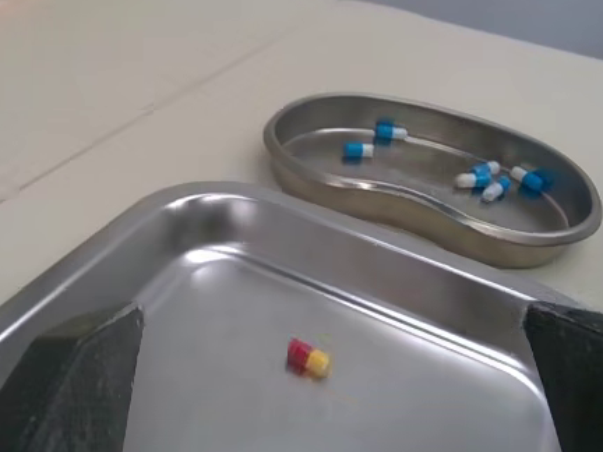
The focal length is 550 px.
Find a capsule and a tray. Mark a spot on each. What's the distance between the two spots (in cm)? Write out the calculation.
Capsule: at (353, 151), depth ≈ 32.7 cm
Tray: at (404, 189), depth ≈ 26.6 cm
Gap in the image plane ≈ 3.6 cm
Depth gap = 32.7 − 26.6 = 6.1 cm
Straight-line distance = √(gap in the image plane² + depth gap²) = √(3.6² + 6.1²) = 7.1 cm
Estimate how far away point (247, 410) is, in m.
0.196
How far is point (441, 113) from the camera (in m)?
0.343
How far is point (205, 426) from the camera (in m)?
0.190
